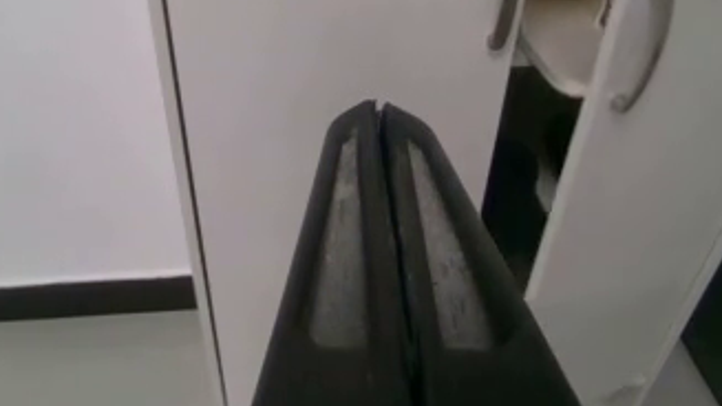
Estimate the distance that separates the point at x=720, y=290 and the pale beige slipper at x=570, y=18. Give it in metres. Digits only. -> 0.500
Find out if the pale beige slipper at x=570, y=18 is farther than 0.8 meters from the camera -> No.
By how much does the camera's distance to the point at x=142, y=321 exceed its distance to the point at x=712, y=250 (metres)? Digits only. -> 0.314
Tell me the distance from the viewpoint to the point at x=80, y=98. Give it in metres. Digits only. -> 0.777
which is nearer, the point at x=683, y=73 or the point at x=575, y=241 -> point at x=683, y=73
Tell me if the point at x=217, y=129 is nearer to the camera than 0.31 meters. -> No.
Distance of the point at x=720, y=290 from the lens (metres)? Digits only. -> 0.929
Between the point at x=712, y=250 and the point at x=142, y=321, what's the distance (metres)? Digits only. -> 0.717
